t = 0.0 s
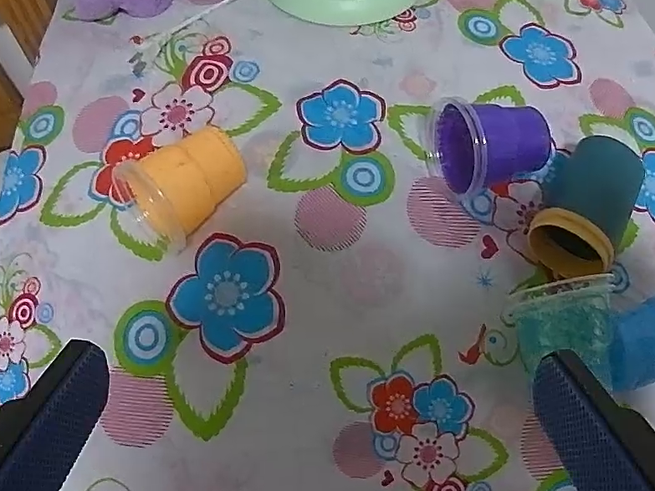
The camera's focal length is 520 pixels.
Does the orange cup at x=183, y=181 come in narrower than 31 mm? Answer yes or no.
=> No.
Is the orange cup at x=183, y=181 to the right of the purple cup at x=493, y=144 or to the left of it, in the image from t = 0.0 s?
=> Left.
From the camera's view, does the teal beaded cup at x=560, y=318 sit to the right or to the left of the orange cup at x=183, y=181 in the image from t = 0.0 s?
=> Right.
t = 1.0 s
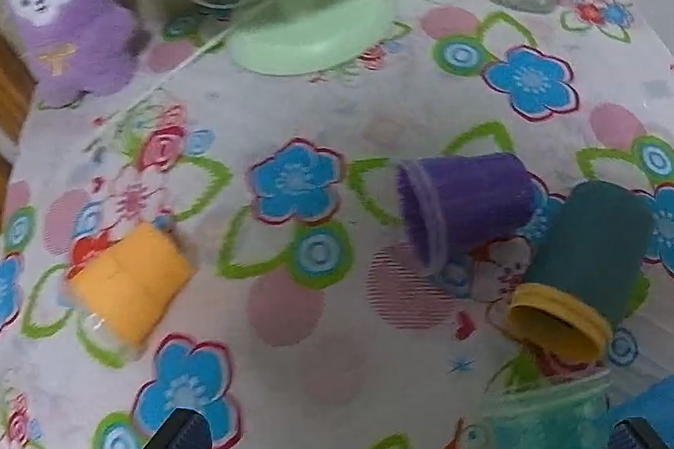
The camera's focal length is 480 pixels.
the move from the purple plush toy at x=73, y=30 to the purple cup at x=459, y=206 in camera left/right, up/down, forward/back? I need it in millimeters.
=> 351 mm to the right, 197 mm down, 61 mm back.
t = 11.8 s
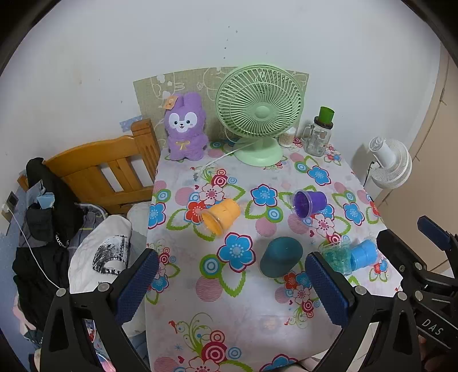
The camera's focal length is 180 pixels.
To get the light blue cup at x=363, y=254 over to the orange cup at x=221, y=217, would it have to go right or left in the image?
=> Left.
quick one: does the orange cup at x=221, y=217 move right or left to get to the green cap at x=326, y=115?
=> Right.
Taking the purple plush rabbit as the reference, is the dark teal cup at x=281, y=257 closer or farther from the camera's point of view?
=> Closer.
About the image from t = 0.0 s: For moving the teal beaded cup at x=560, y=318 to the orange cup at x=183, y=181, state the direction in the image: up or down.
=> Up.
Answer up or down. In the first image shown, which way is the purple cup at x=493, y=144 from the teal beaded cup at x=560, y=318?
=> Up.
